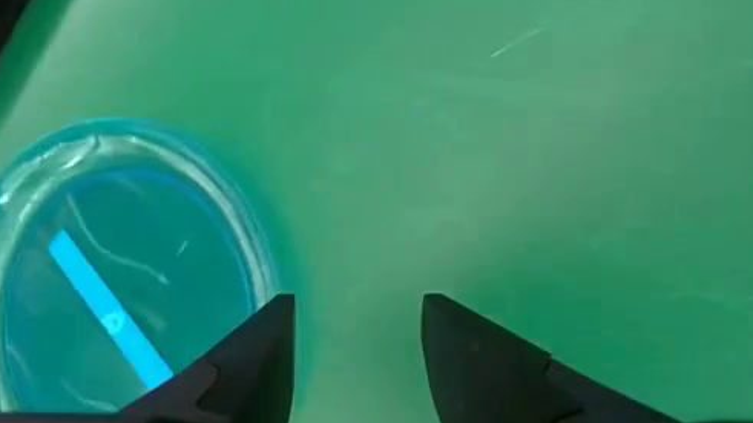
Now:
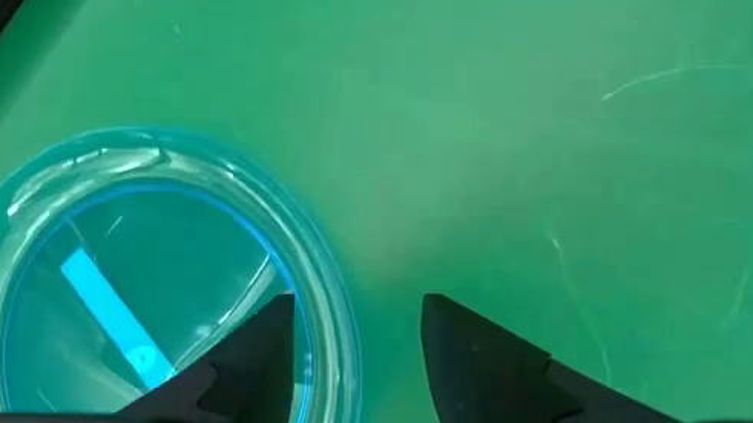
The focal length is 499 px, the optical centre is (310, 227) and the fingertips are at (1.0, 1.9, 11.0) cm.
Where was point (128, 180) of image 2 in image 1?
[102, 165]
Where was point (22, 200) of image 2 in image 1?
[12, 188]
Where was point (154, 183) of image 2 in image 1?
[125, 168]
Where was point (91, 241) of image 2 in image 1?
[73, 223]
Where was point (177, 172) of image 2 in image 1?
[145, 158]
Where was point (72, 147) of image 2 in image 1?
[57, 138]
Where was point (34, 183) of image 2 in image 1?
[20, 173]
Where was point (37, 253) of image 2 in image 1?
[28, 236]
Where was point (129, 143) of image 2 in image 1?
[105, 132]
